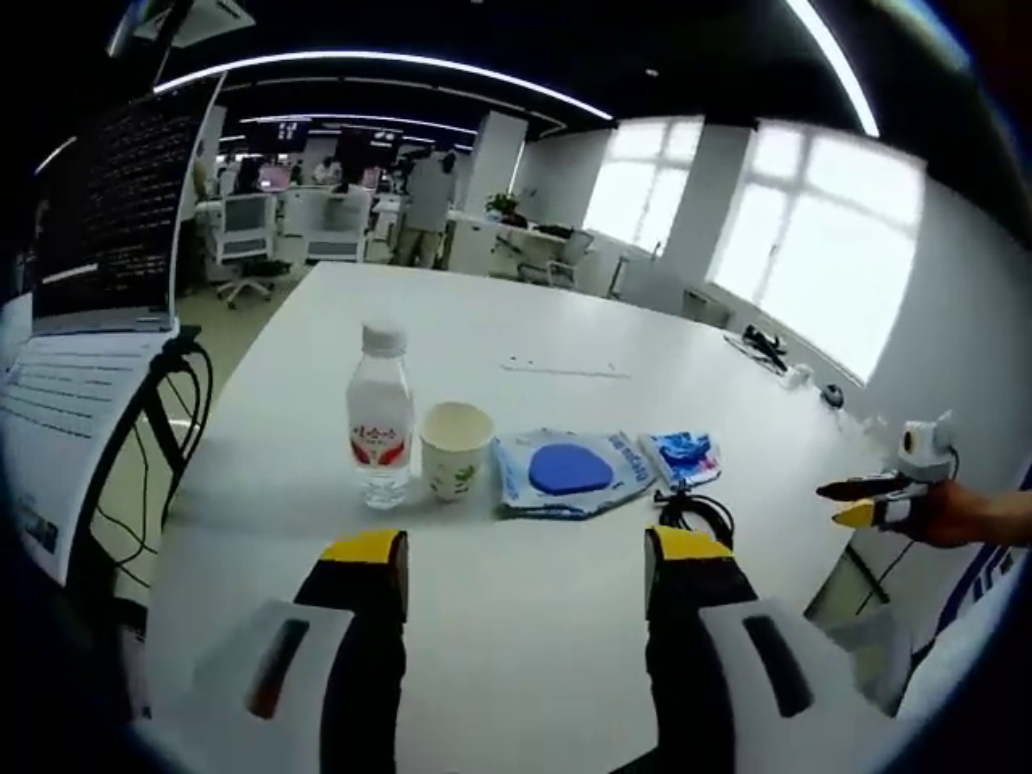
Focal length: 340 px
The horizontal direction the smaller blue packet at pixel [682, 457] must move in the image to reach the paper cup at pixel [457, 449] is left.
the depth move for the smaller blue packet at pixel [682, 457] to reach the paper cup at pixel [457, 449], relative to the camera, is closer
